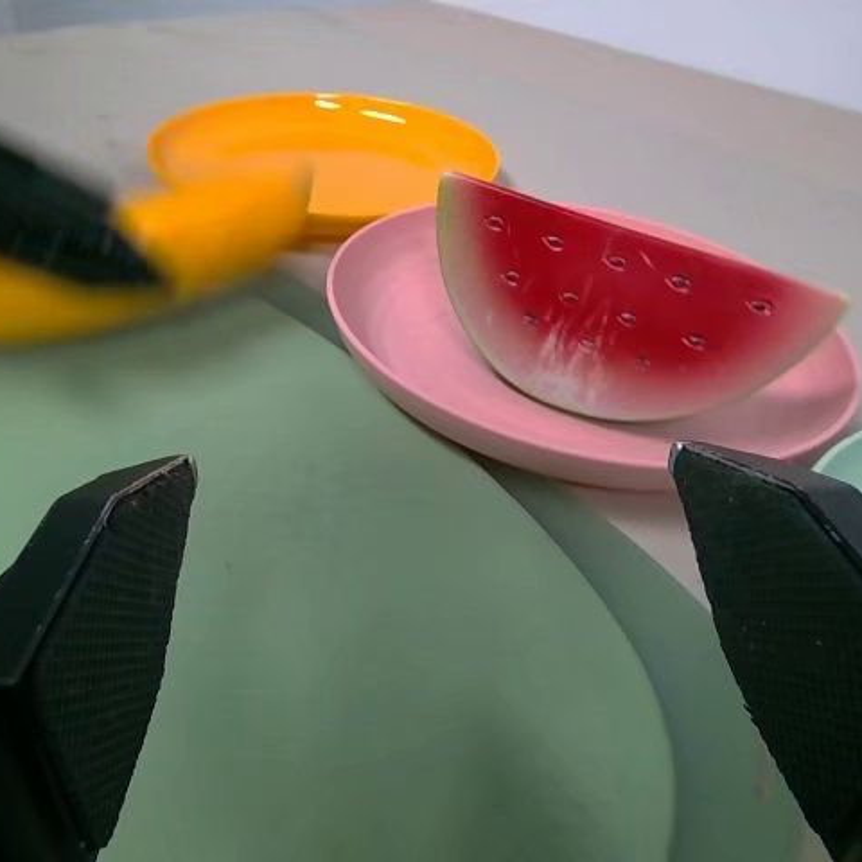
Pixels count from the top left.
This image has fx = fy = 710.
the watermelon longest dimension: 11 centimeters.
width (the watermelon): 6 centimeters.
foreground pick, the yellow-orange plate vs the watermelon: The watermelon.
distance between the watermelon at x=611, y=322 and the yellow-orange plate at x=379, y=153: 25 centimeters.
